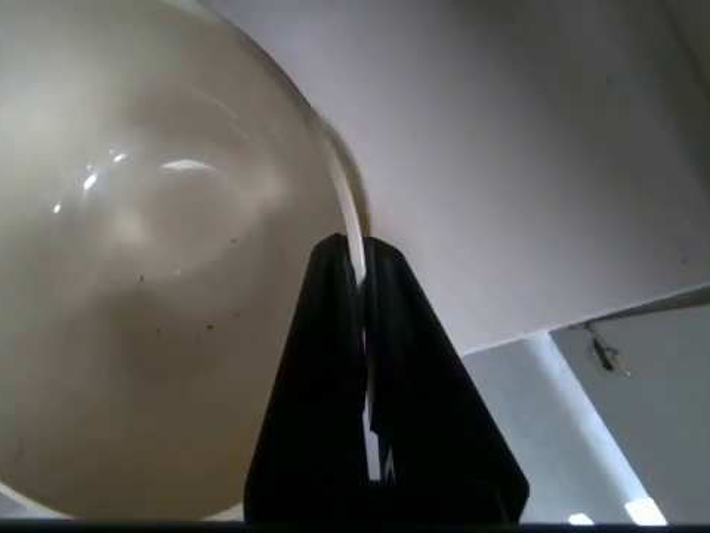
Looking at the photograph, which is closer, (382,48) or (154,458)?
(154,458)

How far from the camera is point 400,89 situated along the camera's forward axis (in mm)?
216

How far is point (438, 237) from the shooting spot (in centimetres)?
20.0

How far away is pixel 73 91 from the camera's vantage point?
15.7 centimetres

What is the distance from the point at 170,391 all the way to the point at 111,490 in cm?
3.8

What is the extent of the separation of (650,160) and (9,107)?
8.96 inches

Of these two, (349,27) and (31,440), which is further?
(349,27)

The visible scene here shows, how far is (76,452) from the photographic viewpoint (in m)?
0.157

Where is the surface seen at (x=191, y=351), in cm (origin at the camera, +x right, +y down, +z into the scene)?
(-6.2, 3.2, 18.2)

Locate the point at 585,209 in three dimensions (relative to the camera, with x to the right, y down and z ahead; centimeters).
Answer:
(8.7, -2.2, 19.2)

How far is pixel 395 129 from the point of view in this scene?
0.699 feet

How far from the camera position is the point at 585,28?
205 millimetres

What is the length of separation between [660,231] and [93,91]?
0.676 feet

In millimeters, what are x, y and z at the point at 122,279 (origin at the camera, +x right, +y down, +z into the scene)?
(-89, 5, 182)

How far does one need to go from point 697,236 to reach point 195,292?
7.21 inches

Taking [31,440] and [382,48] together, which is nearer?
[31,440]

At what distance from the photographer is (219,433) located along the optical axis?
0.164 m

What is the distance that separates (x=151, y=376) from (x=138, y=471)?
0.034 metres

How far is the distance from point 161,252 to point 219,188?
0.111 feet

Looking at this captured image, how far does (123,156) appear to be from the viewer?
174mm

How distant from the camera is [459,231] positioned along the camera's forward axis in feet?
0.654
